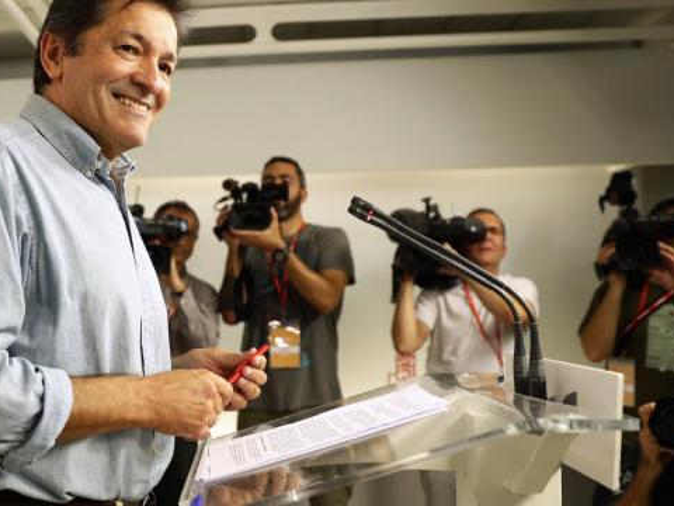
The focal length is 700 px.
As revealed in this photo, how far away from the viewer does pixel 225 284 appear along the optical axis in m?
2.86

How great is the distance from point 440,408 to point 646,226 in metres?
1.94

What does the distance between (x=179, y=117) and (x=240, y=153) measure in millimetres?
356

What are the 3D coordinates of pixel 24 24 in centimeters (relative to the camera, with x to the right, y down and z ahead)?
(-140, -102, 311)

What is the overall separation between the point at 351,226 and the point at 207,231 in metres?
0.75

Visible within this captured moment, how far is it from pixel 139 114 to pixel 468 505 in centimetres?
72

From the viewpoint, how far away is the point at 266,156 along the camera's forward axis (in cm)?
342

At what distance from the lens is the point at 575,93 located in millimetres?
3416

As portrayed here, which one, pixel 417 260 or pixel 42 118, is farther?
pixel 417 260

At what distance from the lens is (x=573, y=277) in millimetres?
3597

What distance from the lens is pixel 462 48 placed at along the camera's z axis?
386 centimetres

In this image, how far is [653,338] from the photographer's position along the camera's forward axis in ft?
8.34

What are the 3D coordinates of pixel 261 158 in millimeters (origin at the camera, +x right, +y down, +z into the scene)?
(-367, -462, 3413)

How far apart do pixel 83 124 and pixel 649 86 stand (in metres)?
3.12

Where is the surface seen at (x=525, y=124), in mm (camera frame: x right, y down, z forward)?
(913, -621, 3412)

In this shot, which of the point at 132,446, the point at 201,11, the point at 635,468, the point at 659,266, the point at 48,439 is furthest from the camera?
the point at 201,11

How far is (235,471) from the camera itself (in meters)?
0.80

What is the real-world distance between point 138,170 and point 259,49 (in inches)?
32.5

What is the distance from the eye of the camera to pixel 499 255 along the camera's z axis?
9.19 feet

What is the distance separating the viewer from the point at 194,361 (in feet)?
3.88

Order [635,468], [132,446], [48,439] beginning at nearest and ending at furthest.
[48,439]
[132,446]
[635,468]

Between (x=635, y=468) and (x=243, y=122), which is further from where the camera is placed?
(x=243, y=122)

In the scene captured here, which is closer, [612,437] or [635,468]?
[612,437]
